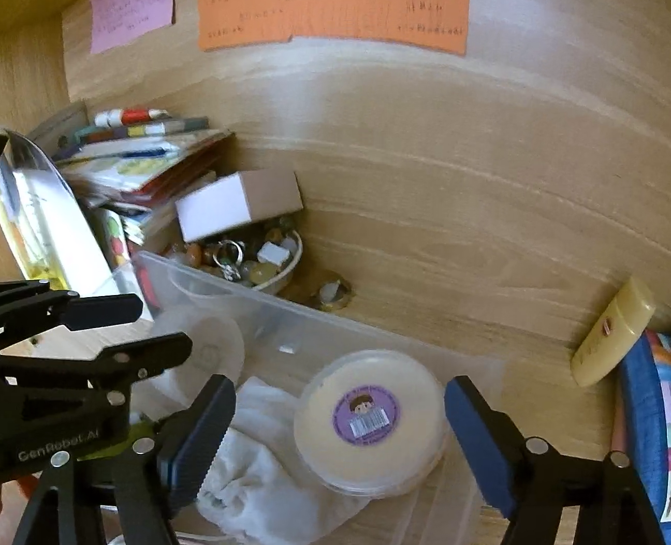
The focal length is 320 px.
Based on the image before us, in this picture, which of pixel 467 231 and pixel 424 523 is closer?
pixel 424 523

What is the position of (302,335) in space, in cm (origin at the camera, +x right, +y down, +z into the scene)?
(-1.9, 3.6, 18.0)

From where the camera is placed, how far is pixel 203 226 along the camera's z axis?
217mm

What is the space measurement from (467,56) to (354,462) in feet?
0.753

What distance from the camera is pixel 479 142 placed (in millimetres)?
187

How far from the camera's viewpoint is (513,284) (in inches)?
9.24

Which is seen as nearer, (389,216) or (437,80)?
(437,80)

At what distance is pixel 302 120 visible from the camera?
0.732ft

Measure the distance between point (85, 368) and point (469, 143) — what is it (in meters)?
0.243

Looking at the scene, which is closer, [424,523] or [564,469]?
[564,469]

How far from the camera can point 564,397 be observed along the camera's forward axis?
0.652 ft

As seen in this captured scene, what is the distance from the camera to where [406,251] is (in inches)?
10.11

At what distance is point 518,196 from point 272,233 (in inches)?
7.29

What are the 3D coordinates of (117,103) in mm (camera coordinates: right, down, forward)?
(-244, -197, 262)

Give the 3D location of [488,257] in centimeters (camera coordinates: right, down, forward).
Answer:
(12.0, -1.3, 23.2)

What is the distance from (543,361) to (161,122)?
37.8 cm

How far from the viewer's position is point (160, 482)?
0.186ft

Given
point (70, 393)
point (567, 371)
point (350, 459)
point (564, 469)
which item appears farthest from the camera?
point (567, 371)

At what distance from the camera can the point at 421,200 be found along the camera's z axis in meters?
0.228

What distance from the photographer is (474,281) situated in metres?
0.248

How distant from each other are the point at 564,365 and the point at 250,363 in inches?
10.49

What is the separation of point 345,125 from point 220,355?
178mm

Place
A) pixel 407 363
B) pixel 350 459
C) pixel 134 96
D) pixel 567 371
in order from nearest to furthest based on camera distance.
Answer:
pixel 350 459, pixel 407 363, pixel 567 371, pixel 134 96
